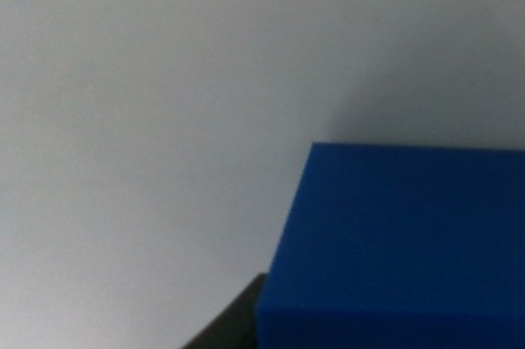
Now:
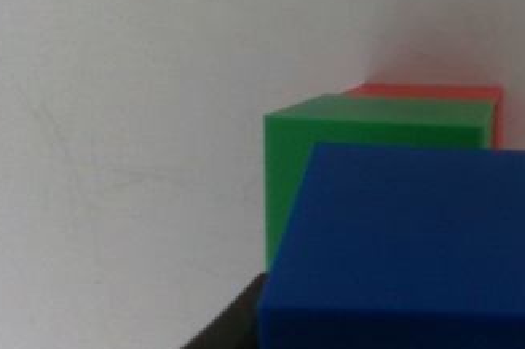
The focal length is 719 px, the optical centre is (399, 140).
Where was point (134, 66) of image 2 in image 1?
out of view
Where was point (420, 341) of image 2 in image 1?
moved
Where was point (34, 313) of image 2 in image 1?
out of view
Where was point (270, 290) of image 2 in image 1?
on the gripper
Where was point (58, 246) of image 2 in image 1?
out of view
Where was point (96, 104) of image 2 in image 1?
out of view
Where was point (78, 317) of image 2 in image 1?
out of view
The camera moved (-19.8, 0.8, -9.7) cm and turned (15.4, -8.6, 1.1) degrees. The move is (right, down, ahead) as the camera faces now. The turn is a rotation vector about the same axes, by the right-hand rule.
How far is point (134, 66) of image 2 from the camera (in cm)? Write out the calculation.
Match in image 1: out of view, so can't triangulate
Depth ≈ 26.3 cm
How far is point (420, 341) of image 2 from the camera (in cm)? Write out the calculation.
Match in image 1: it moved, so can't triangulate
Depth ≈ 9.6 cm
